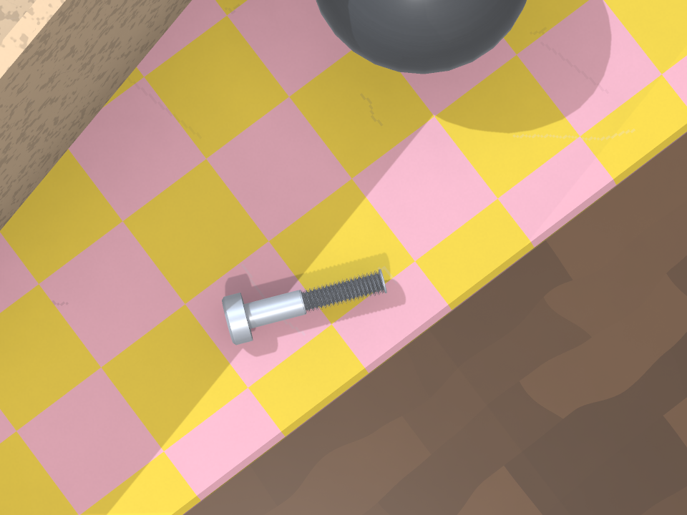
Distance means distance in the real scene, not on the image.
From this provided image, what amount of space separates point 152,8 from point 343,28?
0.185ft

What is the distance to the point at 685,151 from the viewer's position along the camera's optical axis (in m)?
1.24

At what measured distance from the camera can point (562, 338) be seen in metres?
1.23

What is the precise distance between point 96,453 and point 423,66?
0.507ft

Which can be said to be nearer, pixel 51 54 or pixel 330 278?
pixel 51 54

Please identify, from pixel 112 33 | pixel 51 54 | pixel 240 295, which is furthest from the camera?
pixel 240 295

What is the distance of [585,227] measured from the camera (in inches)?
48.48

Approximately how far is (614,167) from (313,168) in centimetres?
9.3

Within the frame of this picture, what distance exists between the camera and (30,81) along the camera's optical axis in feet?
1.64

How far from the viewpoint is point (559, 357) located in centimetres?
122.4

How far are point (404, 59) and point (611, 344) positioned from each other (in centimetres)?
69.9

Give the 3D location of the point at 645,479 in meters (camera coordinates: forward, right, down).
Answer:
(1.217, 0.192, 0.141)

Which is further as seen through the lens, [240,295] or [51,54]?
[240,295]

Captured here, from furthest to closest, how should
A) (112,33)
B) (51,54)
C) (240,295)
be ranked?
1. (240,295)
2. (112,33)
3. (51,54)

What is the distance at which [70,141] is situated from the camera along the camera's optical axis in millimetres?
589

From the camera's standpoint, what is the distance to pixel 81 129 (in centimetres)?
59.1

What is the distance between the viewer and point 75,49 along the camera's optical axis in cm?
51.7

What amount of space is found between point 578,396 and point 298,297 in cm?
66.9

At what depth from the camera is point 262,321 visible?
22.77 inches

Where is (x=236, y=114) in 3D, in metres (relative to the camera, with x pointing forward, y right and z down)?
(0.594, -0.033, -0.044)

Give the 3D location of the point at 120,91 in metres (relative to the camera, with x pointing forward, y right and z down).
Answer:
(0.595, -0.069, -0.051)

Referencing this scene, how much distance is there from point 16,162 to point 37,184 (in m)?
0.04
